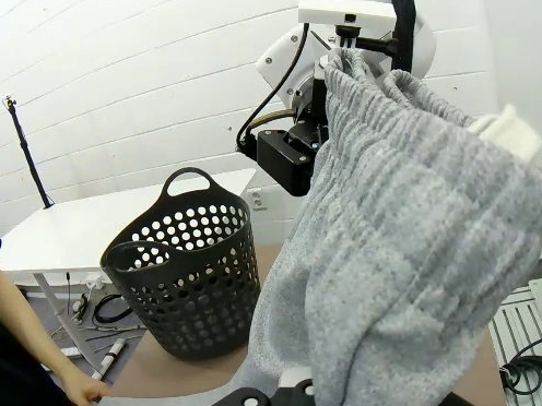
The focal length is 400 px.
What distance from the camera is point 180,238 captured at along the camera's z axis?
0.736 metres

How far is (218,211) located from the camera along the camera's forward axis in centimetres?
69.7

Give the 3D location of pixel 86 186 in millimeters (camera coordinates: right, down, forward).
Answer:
(-1036, -102, 2062)

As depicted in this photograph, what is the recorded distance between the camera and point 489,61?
1403 millimetres

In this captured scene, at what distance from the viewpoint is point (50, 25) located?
1.687m

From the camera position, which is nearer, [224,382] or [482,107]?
[224,382]

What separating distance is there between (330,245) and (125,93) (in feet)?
6.285

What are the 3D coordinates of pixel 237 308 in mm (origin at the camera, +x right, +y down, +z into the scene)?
(-50, 159, 580)

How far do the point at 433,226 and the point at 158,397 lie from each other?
0.582 m

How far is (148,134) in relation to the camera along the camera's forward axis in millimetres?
1842

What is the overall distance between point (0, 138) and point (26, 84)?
0.460m

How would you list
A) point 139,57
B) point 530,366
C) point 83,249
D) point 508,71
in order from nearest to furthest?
point 530,366
point 83,249
point 508,71
point 139,57

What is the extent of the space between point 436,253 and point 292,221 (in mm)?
1799

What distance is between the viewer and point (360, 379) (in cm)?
7.3

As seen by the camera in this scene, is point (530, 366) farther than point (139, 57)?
No

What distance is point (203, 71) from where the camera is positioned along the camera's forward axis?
5.441 ft

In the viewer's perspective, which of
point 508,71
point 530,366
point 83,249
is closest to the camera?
point 530,366

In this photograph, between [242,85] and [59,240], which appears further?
[242,85]

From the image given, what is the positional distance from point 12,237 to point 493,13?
2.215 meters

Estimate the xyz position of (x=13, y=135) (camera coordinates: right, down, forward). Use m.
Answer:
(-1.559, -0.422, 2.024)

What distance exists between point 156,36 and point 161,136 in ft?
1.573

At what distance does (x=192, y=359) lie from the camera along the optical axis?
0.588 meters

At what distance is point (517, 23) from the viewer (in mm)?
1281
